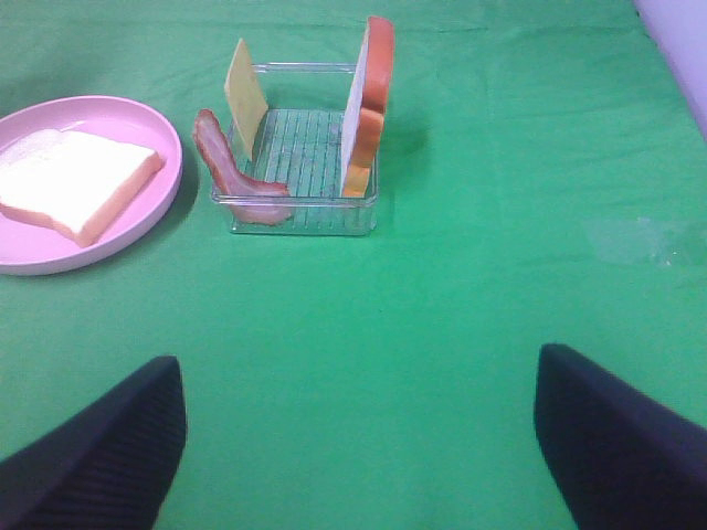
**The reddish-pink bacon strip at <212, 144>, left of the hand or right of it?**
left

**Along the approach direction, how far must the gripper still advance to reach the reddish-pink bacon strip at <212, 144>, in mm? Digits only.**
334

